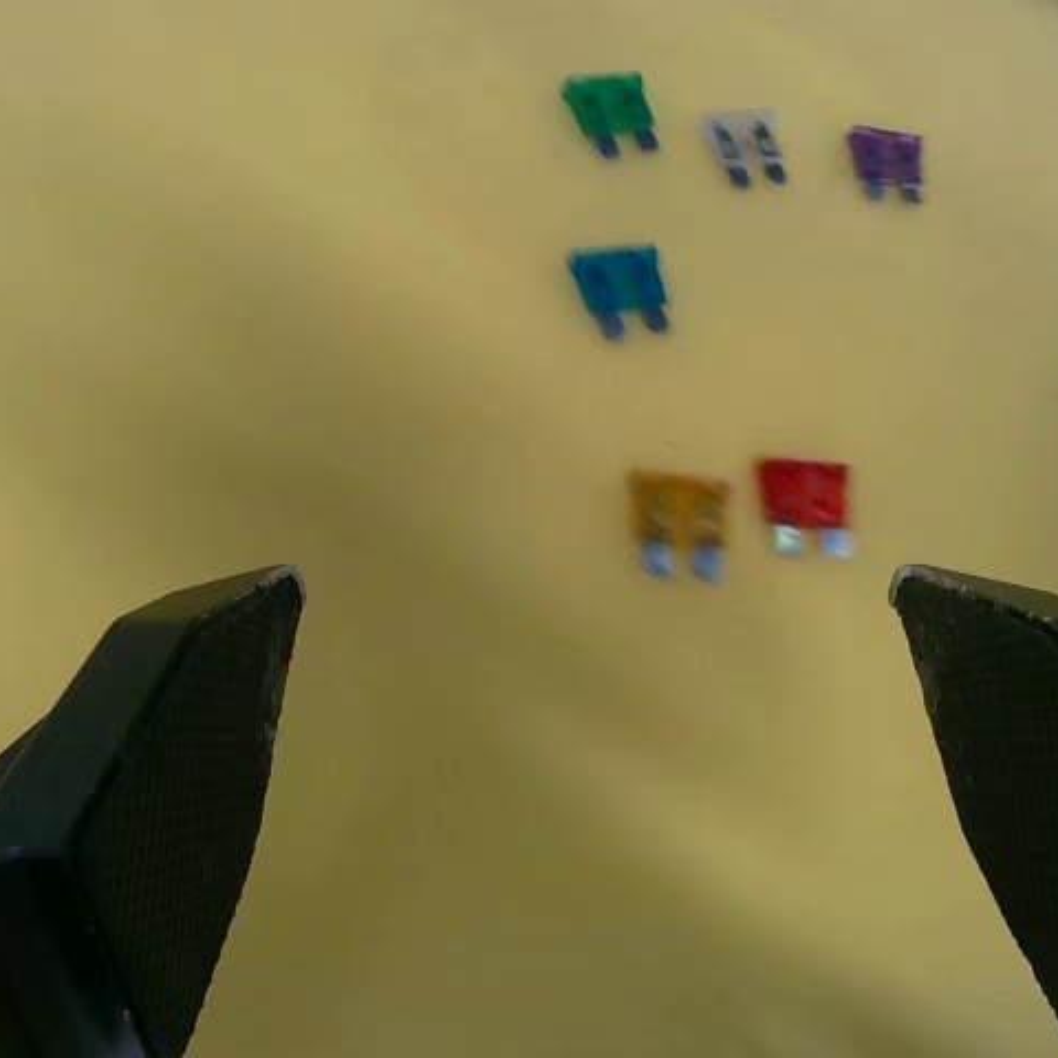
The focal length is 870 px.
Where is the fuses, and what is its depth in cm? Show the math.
Location: (644, 281)
Edges: (613, 249), (625, 332)
Size in the image = √((625 − 613)² + (332 − 249)²) = 84 px
Actual size ≈ 1.8 cm
Distance = focal length × actual size / size in the image = 870 × 1.8 / 84 = 18.6 cm
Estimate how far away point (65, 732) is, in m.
0.063
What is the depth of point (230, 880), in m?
0.080
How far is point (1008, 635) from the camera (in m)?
0.080
